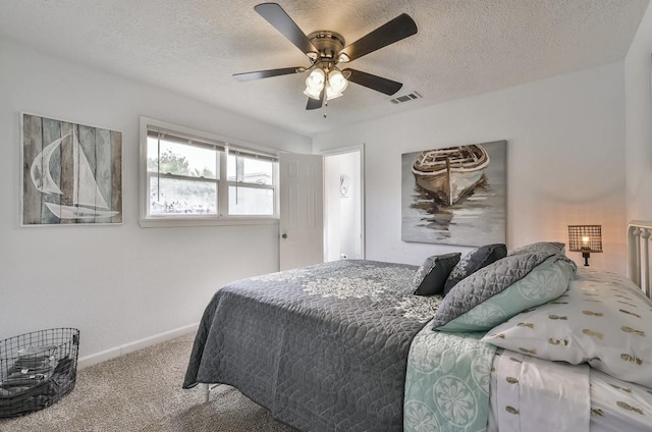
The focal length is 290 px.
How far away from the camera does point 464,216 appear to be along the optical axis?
309 cm

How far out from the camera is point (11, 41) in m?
2.06

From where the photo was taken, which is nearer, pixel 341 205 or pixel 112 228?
pixel 112 228

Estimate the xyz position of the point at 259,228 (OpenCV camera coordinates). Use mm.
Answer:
(-881, 168, 3789)

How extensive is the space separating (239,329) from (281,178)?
8.21 feet

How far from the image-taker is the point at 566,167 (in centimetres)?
260

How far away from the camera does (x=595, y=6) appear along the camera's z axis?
173 cm

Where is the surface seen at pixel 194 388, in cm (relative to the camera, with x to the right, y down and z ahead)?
(-95, 124, 206)

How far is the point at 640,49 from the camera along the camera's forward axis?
1.90 m

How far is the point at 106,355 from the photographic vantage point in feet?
8.12

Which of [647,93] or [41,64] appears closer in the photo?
[647,93]

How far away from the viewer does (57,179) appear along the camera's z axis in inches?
88.4

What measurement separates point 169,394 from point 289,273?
1.15m

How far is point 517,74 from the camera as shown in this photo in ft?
8.49

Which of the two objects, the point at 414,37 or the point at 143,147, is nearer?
the point at 414,37

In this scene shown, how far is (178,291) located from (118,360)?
28.9 inches

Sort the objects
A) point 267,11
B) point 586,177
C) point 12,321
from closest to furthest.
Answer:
point 267,11, point 12,321, point 586,177

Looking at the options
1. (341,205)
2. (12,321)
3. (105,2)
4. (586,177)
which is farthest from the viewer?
(341,205)

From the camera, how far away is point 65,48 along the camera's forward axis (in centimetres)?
216

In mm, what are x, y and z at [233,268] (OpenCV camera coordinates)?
(-1119, 637, 3482)

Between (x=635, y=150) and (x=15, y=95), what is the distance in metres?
4.50

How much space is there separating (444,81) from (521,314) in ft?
7.80

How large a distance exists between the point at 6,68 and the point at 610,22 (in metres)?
4.17
